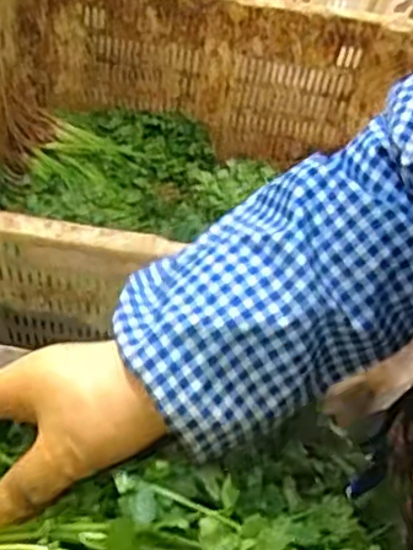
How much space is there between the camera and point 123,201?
108.3 cm

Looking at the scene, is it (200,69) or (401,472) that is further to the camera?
(200,69)

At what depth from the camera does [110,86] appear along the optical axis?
1.155 meters

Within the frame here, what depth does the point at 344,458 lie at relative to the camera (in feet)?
1.544

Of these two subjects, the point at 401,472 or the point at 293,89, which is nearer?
the point at 401,472

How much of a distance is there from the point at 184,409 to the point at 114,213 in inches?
28.06

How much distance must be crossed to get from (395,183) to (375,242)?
35 mm

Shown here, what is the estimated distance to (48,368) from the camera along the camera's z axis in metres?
0.409

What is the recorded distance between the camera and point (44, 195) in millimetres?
1065

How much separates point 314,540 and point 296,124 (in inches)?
33.08

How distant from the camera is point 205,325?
1.272ft

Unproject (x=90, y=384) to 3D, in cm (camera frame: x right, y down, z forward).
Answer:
(-6.1, 5.6, 39.3)

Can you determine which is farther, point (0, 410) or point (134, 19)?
point (134, 19)

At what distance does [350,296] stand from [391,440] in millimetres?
136

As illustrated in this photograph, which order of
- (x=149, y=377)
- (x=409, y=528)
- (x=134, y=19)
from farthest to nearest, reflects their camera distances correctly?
(x=134, y=19), (x=409, y=528), (x=149, y=377)

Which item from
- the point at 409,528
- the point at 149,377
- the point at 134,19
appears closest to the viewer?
the point at 149,377

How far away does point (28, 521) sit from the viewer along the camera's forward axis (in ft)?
1.313

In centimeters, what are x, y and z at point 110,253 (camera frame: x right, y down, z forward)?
(-9.7, -2.3, 74.1)

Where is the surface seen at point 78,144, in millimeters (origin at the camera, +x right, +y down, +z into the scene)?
(-195, -200, 1109)

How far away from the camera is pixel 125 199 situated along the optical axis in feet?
3.564

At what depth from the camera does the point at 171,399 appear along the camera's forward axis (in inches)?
15.03

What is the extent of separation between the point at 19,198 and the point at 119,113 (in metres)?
0.223

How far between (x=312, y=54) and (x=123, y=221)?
362 mm
